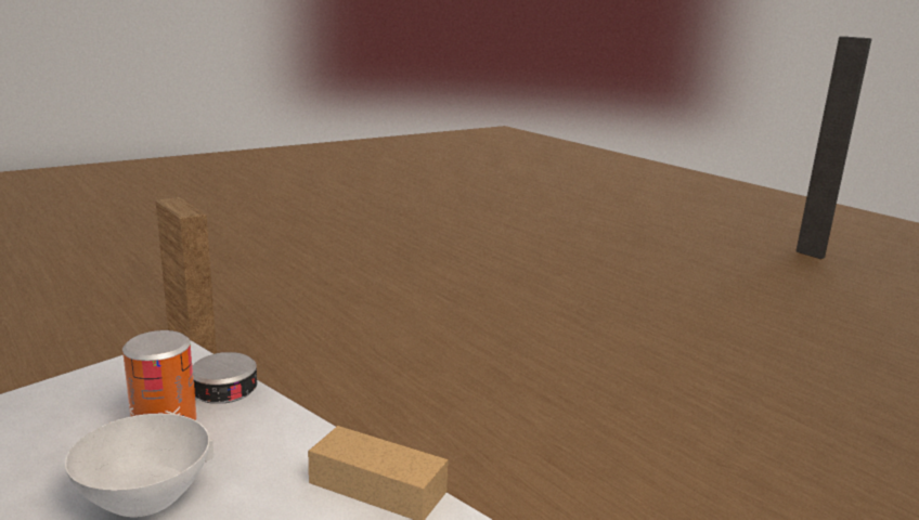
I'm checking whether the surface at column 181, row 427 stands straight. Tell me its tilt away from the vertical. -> 18 deg.
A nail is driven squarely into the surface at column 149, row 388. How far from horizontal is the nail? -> 0 deg.
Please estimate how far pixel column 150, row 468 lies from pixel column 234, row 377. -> 170 millimetres.
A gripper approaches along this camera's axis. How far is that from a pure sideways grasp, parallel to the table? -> 19 deg.
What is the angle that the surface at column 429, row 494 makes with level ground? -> 90 deg.
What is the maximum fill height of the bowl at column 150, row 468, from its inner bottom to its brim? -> 49 millimetres.
